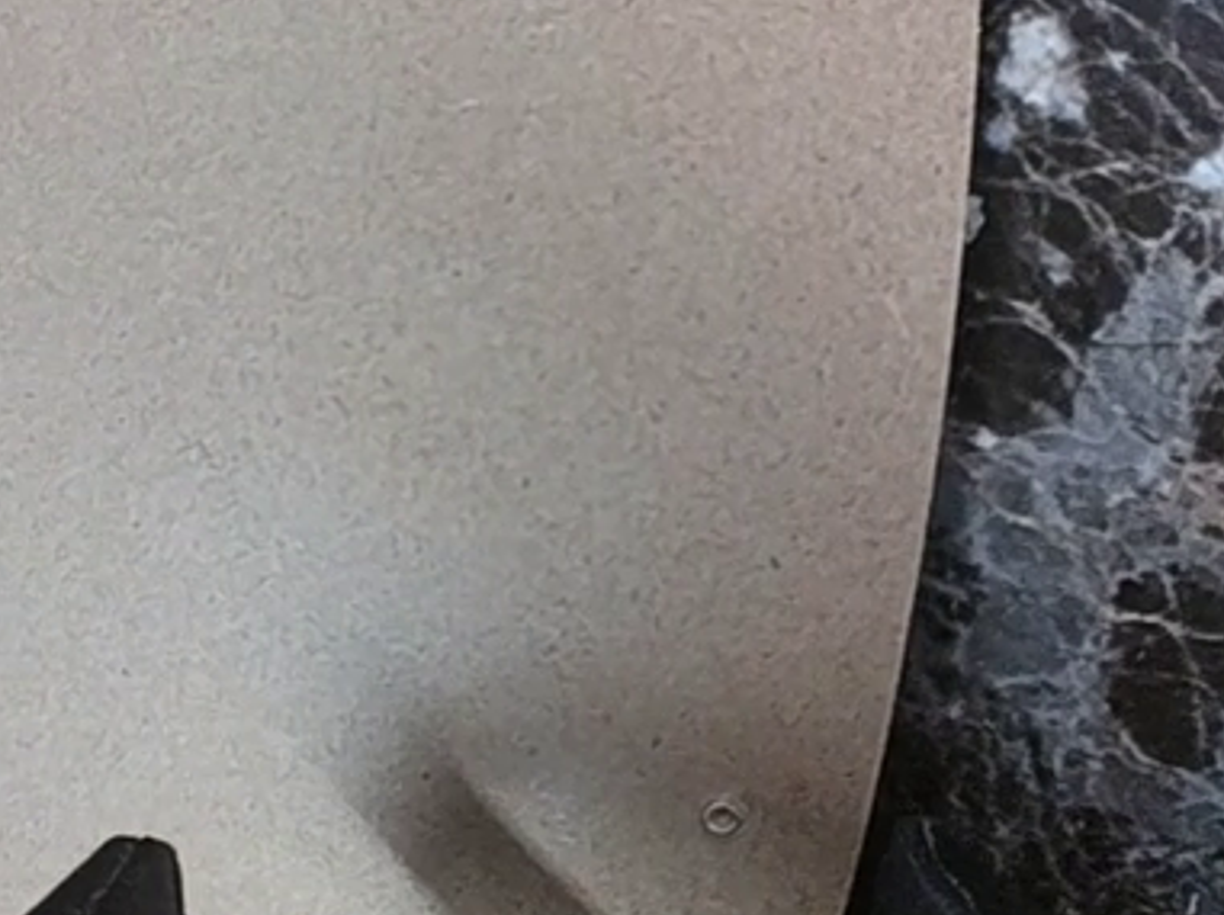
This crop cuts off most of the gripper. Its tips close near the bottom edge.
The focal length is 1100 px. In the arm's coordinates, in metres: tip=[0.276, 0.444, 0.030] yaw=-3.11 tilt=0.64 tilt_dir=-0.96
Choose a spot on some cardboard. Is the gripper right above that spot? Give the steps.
Cardboard: at (277, 235)
Where the gripper would land: (576, 852)
Gap right in the image ≈ -0.035 m
Gap up in the image ≈ 0.067 m
Image right, in the arm's axes = (cos(yaw), sin(yaw)) = (cos(-3.11), sin(-3.11)) = (-1.000, -0.032)
Image up, in the arm's axes = (-sin(yaw), cos(yaw)) = (0.032, -1.000)
Move = gap right * image right + gap up * image up = -0.035 * (-1.000, -0.032) + 0.067 * (0.032, -1.000) = (0.037, -0.066) m
New position = tip + move = (0.276, 0.444) + (0.037, -0.066) = (0.313, 0.378) m
Length of the move = sqrt(0.037^2 + (-0.066)^2) = 0.076 m
Lined up (within 0.02 m)? 0.076 >= 0.02, so no
